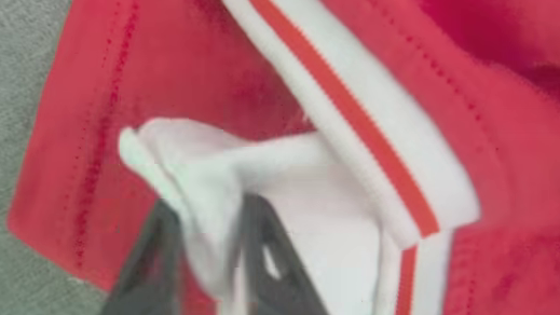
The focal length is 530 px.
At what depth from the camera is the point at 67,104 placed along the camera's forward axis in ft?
0.39

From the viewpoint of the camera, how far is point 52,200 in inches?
4.77

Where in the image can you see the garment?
(558,21)

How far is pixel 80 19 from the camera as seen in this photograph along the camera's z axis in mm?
121

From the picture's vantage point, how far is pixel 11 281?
0.12m

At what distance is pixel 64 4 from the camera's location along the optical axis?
125mm

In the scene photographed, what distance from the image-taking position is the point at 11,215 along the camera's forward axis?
0.399 feet

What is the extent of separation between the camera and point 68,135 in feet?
0.39

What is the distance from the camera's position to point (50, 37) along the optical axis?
0.12 meters
